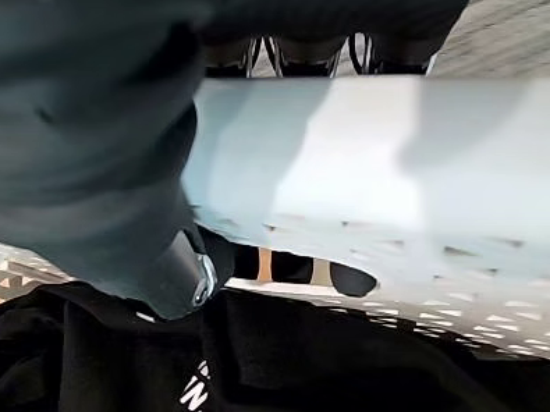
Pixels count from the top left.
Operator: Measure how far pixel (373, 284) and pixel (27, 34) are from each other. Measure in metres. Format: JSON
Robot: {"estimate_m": 0.085}
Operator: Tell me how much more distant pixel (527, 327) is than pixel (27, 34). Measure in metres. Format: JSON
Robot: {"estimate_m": 0.075}
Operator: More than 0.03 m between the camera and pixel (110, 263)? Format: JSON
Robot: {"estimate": true}
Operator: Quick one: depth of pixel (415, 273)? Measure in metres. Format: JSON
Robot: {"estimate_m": 0.086}
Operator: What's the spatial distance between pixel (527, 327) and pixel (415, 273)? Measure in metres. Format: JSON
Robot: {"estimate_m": 0.050}
